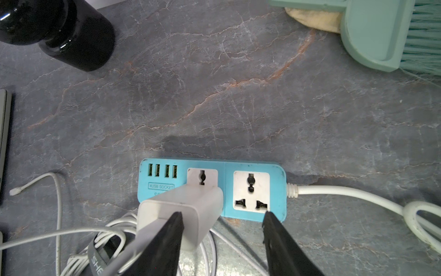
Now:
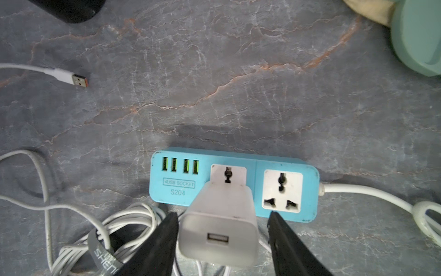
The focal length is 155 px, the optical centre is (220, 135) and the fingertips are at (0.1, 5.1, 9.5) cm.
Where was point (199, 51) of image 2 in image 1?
[179, 78]
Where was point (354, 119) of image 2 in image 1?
[321, 121]
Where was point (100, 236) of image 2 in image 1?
[96, 244]
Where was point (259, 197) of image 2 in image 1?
[230, 198]
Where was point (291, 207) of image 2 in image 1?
[261, 208]
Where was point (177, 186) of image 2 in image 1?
[159, 190]
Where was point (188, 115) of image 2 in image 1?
[172, 133]
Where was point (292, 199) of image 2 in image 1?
[261, 200]
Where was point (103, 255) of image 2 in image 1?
[98, 262]
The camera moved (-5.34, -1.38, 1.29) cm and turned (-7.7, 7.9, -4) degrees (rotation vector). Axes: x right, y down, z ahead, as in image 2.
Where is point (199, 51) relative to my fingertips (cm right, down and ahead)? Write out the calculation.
In image 1: (179, 78)
Lens distortion: small
Corrected for the turn = (179, 78) rotated by (7.7, -7.9, 4) degrees = (157, 46)
Disparity in x = 157 - 199 = -42 px
Pixels from centre = 157 - 220 = -63 px
Depth = (focal length · move right - pixels from centre · move ahead) / disparity = (155 · (-5.34) - (-63) · 1.29) / (-42) = (-827.7 - (-81.27)) / (-42) = -746.43 / (-42) = 17.8 cm
Right of the camera ≈ -2.4 cm
Down from the camera ≈ -9.0 cm
From the fingertips = (right, down, depth) - fingertips = (-2.4, -9.0, 17.8) - (0.1, 5.1, 9.5) = (-2.5, -14.1, 8.3) cm
Between the fingers? no
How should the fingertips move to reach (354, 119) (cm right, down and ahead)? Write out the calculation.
In image 1: (321, 121)
Lens distortion: small
Corrected for the turn = (321, 121) rotated by (7.7, -7.9, 4) degrees = (296, 108)
Disparity in x = 296 - 354 = -58 px
Pixels from centre = 296 - 220 = 76 px
Depth = (focal length · move right - pixels from centre · move ahead) / disparity = (155 · (-5.34) - 76 · 1.29) / (-58) = (-827.7 - 98.04) / (-58) = -925.74 / (-58) = 16.0 cm
Right of the camera = (x - centre x) · depth / focal length = (354 - 220) · 16.0 / 155 = 13.8 cm
Down from the camera = (y - centre y) · depth / focal length = (119 - 135) · 16.0 / 155 = -1.7 cm
From the fingertips = (right, down, depth) - fingertips = (13.8, -1.7, 16.0) - (0.1, 5.1, 9.5) = (13.7, -6.8, 6.5) cm
Between the fingers? no
